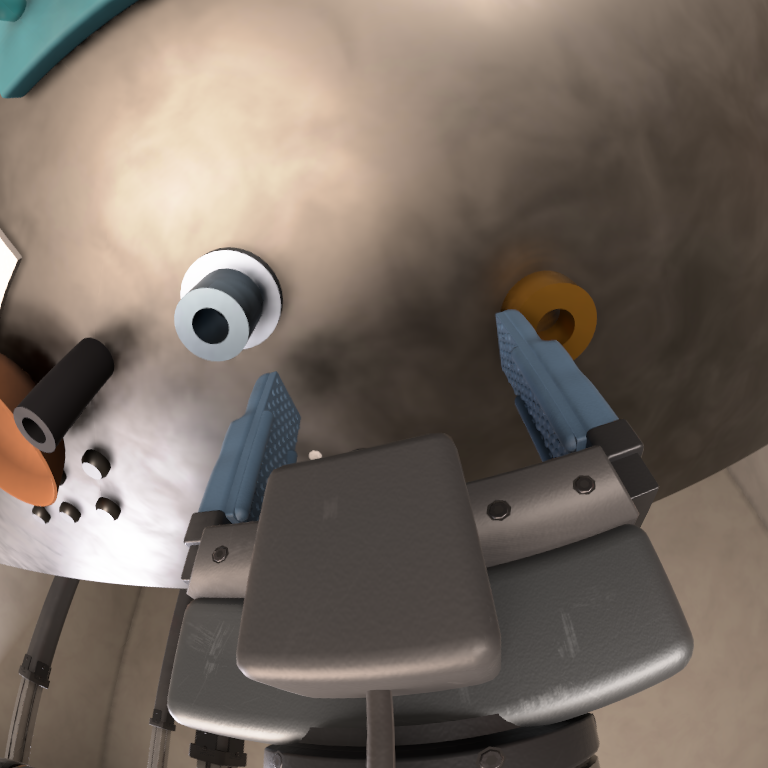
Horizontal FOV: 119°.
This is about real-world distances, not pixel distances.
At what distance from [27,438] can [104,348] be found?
0.216 feet

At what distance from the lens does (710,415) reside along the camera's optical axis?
217 mm

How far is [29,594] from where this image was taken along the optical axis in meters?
1.092

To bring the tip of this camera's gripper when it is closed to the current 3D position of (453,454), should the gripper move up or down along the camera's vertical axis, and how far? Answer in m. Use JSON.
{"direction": "down", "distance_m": 0.017}

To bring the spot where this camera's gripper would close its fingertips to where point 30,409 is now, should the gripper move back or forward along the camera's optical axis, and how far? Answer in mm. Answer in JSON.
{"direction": "back", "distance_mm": 49}

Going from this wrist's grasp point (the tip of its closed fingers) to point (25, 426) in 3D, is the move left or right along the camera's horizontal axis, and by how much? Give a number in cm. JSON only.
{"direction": "left", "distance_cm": 17.3}

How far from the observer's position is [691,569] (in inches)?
47.04

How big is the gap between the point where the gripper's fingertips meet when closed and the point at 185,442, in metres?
0.141

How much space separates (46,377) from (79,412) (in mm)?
25

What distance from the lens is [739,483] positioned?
4.476 ft

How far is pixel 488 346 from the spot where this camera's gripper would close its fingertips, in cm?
5.2

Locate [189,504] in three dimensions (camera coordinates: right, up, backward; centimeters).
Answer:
(-14.6, -9.1, -24.2)

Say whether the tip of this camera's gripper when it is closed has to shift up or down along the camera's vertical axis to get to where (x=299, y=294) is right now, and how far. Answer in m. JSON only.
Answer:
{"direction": "up", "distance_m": 0.032}

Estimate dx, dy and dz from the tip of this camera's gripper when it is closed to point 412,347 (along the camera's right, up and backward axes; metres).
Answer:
(0.010, 0.010, -0.015)

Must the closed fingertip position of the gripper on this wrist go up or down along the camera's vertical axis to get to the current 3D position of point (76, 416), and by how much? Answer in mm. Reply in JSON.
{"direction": "down", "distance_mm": 23}

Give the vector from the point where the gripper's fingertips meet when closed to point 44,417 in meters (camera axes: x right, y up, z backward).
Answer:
(-0.153, -0.021, 0.044)

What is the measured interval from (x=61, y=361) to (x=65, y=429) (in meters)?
0.037

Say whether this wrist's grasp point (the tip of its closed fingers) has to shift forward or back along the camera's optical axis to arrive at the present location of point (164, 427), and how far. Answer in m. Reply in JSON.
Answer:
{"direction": "forward", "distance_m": 0.039}

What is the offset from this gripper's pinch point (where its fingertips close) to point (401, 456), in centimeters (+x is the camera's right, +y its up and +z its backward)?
(-0.1, -1.7, 10.5)

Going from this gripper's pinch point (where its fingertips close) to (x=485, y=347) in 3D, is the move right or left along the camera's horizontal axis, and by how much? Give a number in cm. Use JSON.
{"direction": "right", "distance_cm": 4.6}
